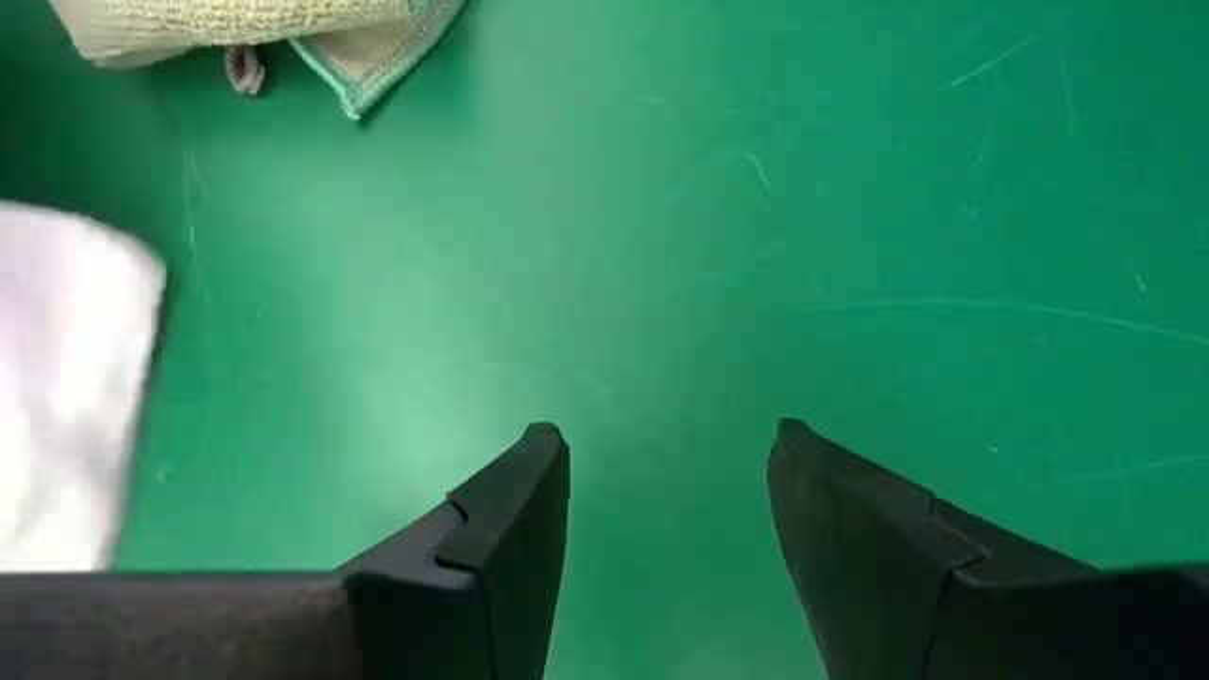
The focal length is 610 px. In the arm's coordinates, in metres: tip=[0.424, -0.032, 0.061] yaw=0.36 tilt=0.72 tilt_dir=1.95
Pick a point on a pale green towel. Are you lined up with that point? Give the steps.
Pale green towel: pixel (284, 34)
Going straight down, the gripper lands at: (655, 489)
Offset right in the image ≈ -0.098 m
Offset up in the image ≈ 0.118 m
Image right, in the arm's axes = (cos(yaw), sin(yaw)) = (cos(0.36), sin(0.36)) = (0.936, 0.352)
Image up, in the arm's axes = (-sin(yaw), cos(yaw)) = (-0.352, 0.936)
Move = offset right * image right + offset up * image up = -0.098 * (0.936, 0.352) + 0.118 * (-0.352, 0.936) = (-0.133, 0.076) m
Goal = tip + move = (0.424, -0.032) + (-0.133, 0.076) = (0.291, 0.044) m
Length of the move = sqrt((-0.133)^2 + 0.076^2) = 0.153 m
Lined up (within 0.02 m)? 0.153 >= 0.02, so no
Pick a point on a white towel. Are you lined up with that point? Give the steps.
White towel: pixel (68, 386)
Going straight down, the gripper lands at: (655, 489)
Offset right in the image ≈ -0.149 m
Offset up in the image ≈ 0.026 m
Image right, in the arm's axes = (cos(yaw), sin(yaw)) = (cos(0.36), sin(0.36)) = (0.936, 0.352)
Image up, in the arm's axes = (-sin(yaw), cos(yaw)) = (-0.352, 0.936)
Move = offset right * image right + offset up * image up = -0.149 * (0.936, 0.352) + 0.026 * (-0.352, 0.936) = (-0.149, -0.028) m
Goal = tip + move = (0.424, -0.032) + (-0.149, -0.028) = (0.275, -0.060) m
Length of the move = sqrt((-0.149)^2 + (-0.028)^2) = 0.152 m
Lined up (within 0.02 m)? 0.152 >= 0.02, so no
